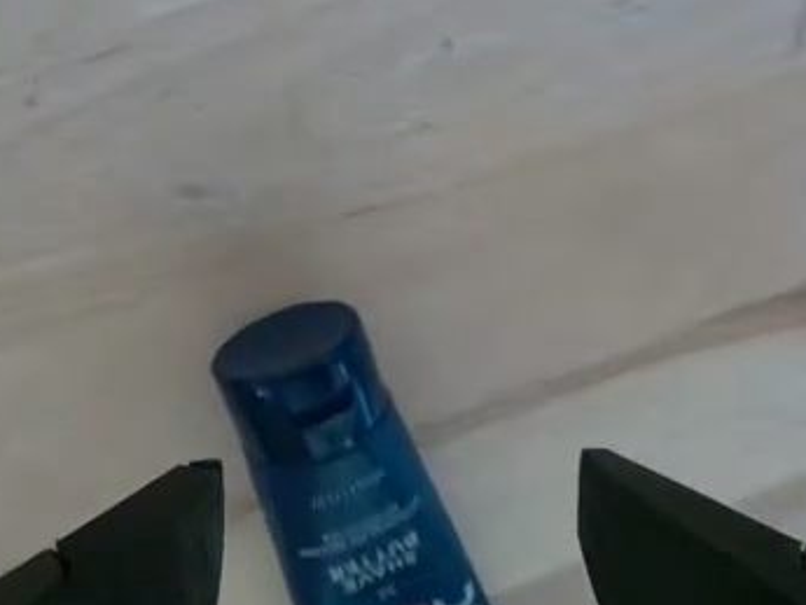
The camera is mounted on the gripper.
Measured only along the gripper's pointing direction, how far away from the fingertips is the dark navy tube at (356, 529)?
3.0 centimeters from the fingertips.

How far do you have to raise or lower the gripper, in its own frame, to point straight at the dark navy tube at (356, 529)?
It's 2.9 centimeters down.

